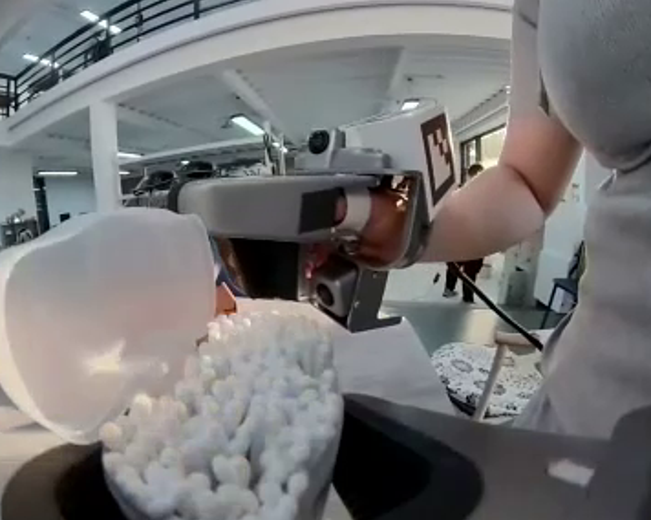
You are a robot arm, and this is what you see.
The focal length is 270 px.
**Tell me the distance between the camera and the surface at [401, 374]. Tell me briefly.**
0.44 m, roughly.

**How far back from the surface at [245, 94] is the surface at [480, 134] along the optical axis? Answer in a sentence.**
The surface at [480, 134] is farther by 1.84 m.

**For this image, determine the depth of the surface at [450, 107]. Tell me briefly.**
Depth: 4.54 m.

